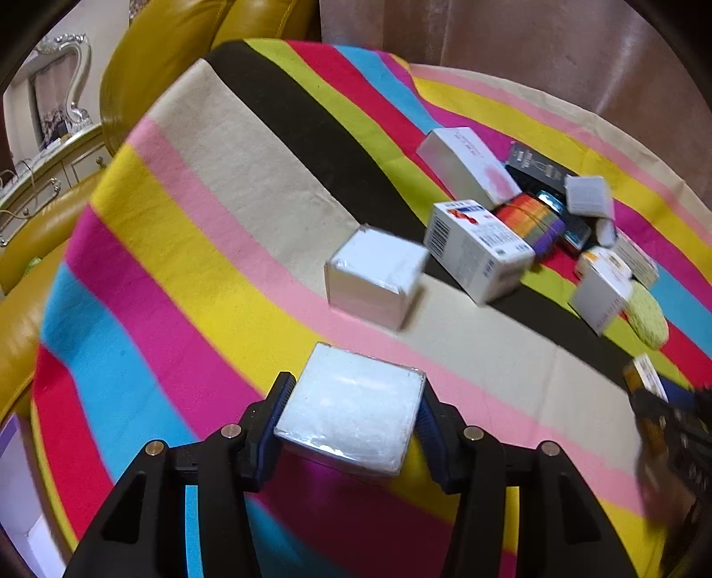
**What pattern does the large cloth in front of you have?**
It has wide diagonal stripes in many bright colours.

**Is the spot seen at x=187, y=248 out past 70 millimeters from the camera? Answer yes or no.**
Yes

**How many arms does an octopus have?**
An octopus has eight arms.

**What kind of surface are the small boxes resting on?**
They are resting on a cloth-covered surface that looks like padded furniture.

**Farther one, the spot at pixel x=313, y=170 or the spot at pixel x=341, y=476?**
The spot at pixel x=313, y=170

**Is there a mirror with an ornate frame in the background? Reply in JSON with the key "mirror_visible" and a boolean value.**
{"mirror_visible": true}

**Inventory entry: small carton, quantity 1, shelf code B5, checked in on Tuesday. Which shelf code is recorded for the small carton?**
Shelf code B5.

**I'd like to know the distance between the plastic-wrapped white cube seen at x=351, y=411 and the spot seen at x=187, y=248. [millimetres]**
143 millimeters

